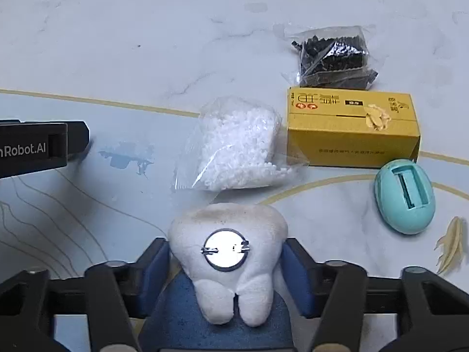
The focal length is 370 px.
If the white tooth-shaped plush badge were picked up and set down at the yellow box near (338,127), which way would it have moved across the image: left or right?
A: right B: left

A: right

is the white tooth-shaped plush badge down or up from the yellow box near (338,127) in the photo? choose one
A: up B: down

B: down

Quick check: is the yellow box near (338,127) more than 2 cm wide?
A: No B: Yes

B: Yes

